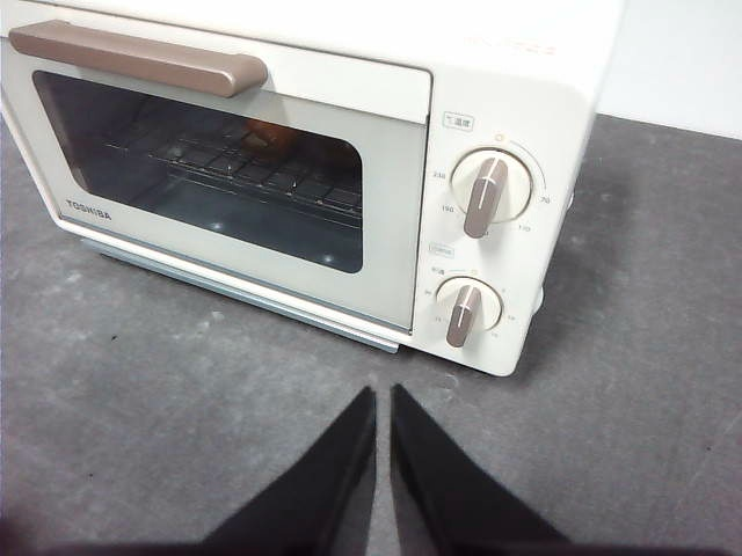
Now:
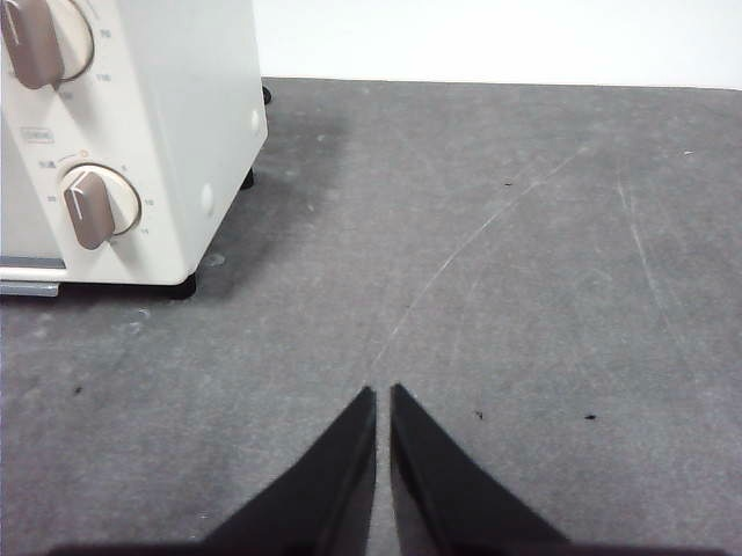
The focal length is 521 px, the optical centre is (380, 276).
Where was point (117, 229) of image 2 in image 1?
[473, 328]
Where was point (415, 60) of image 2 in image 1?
[716, 114]
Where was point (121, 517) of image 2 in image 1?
out of view
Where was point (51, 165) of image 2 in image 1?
[441, 271]
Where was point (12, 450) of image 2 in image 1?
hidden
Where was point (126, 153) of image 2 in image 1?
[512, 281]
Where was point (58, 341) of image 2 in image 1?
[387, 390]
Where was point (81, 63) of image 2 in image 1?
[511, 214]
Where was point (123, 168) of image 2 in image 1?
[502, 290]
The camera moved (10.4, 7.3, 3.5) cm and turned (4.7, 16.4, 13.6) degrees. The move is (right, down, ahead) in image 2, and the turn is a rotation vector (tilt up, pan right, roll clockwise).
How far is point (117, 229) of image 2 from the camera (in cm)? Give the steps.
In image 1: (473, 328)
Lens distortion: small
Without the rotation = (473, 328) rotated by (-4.7, -16.4, -13.6) degrees = (339, 365)
Parallax in x = 339 - 117 = 222 px
Pixels from centre = 339 - 380 = -41 px
Depth = (focal length * move right - pixels from centre * move ahead) / parallax = (521 * 10.4 - (-41) * 3.5) / 222 = (5418.4 - (-143.5)) / 222 = 5561.9 / 222 = 25.1 cm
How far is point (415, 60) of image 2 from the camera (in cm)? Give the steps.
In image 1: (716, 114)
Lens distortion: small
Without the rotation = (716, 114) rotated by (-4.7, -16.4, -13.6) degrees = (495, 128)
Parallax in x = 495 - 415 = 80 px
Pixels from centre = 495 - 380 = 115 px
Depth = (focal length * move right - pixels from centre * move ahead) / parallax = (521 * 10.4 - 115 * 3.5) / 80 = (5418.4 - 402.5) / 80 = 5015.9 / 80 = 62.7 cm
